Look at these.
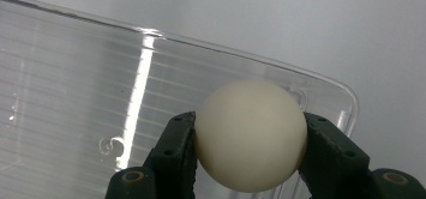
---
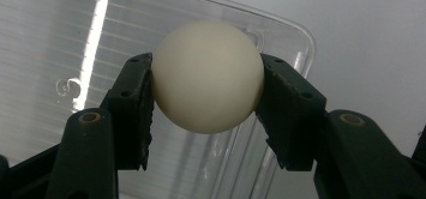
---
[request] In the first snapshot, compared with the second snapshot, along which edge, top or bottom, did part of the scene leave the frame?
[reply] bottom
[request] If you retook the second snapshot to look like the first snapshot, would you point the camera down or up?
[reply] up
